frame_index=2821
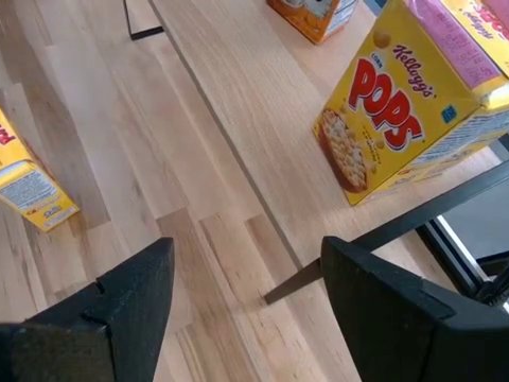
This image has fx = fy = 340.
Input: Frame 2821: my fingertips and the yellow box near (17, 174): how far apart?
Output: 9.4 inches
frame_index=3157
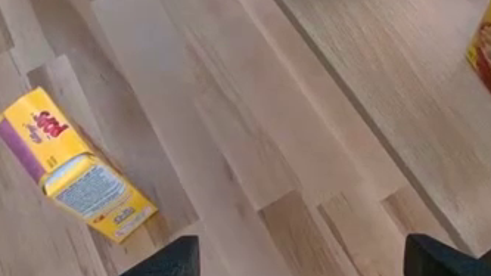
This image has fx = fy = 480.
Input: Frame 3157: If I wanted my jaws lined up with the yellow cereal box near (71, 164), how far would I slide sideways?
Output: Left: 5.0 inches
